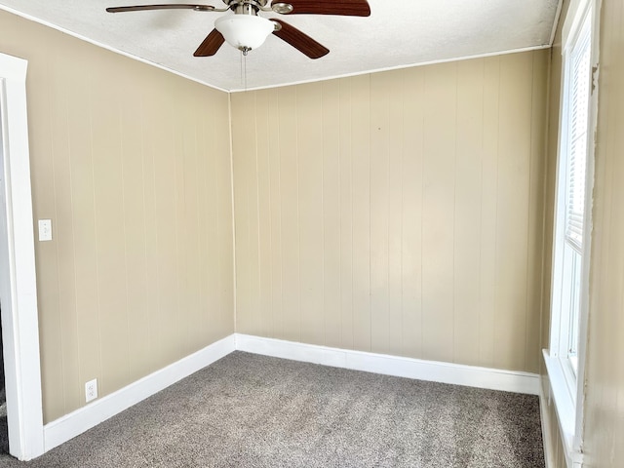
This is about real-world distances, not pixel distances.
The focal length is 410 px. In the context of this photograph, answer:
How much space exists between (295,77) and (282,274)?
1.63 meters

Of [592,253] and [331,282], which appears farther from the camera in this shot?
[331,282]

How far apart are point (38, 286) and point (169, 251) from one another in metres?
0.96

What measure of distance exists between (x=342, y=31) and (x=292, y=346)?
8.10 feet

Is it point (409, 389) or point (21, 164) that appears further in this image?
point (409, 389)

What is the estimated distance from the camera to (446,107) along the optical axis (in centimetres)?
291

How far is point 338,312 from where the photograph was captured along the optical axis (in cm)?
336

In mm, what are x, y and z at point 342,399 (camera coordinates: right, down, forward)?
(210, 1129, 2791)

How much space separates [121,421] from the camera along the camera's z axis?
99.7 inches

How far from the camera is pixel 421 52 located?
2734 millimetres

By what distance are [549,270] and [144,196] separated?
2649mm

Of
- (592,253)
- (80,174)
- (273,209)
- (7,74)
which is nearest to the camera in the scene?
(592,253)

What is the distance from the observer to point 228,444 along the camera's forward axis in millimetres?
2283

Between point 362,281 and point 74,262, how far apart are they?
2.00 metres

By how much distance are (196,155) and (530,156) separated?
2.45m

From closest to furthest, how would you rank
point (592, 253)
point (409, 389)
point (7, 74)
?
point (592, 253)
point (7, 74)
point (409, 389)

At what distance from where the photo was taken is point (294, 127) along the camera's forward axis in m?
3.39

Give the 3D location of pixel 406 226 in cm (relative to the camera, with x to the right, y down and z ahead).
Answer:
(71, -6, 307)

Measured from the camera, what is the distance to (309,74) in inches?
125

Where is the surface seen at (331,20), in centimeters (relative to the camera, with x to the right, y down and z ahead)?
(11, -117, 223)

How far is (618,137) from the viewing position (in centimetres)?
94

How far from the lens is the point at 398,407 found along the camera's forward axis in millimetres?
2678

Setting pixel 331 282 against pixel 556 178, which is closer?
pixel 556 178
